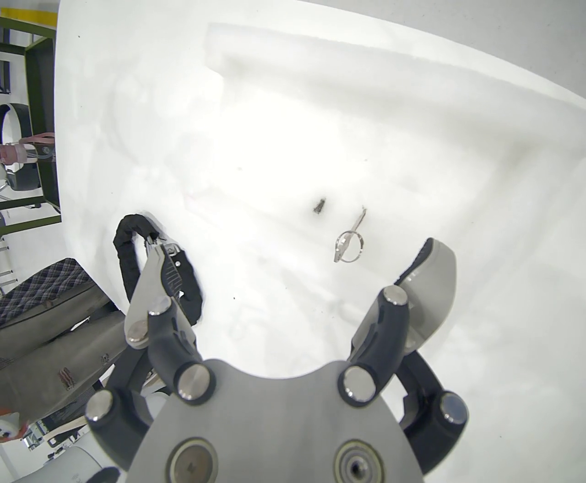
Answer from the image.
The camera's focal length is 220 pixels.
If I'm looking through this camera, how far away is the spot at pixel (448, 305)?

8.0 centimetres.

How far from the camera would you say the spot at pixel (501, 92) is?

12.9 centimetres.

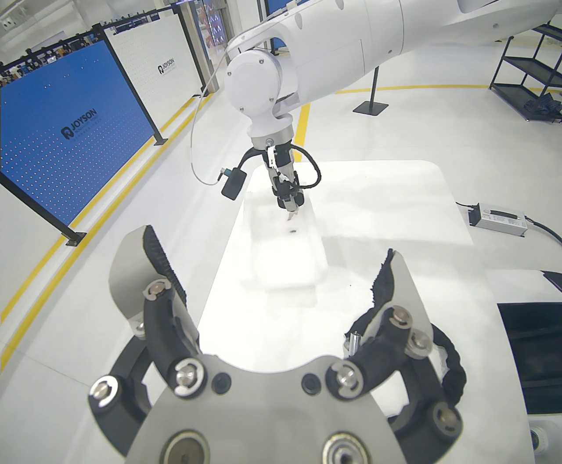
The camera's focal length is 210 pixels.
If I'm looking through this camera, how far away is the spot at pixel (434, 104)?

215.2 centimetres.

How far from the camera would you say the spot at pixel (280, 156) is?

35.9 centimetres.

